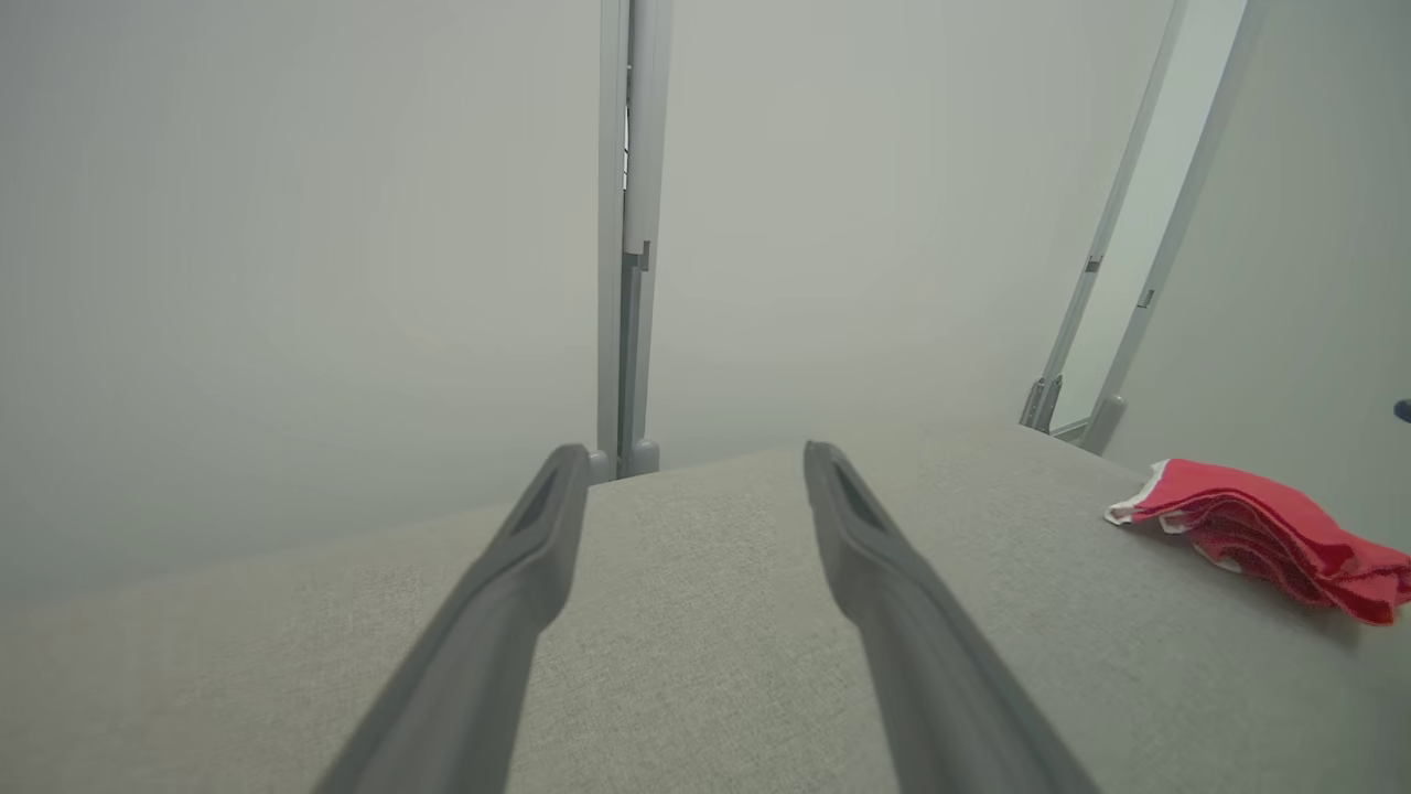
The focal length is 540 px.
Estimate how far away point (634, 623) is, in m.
0.28
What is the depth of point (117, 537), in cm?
46.8
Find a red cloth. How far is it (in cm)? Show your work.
Position in the image: (1251, 522)
Opposite edges: (1250, 574), (1287, 488)
Size in the image = sqrt((1287 - 1250)^2 + (574 - 488)^2) = 94 px
Actual size ≈ 6.3 cm
Distance from the camera = focal length * actual size / size in the image = 540 * 6.3 / 94 = 36.2 cm
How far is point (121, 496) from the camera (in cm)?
45.8
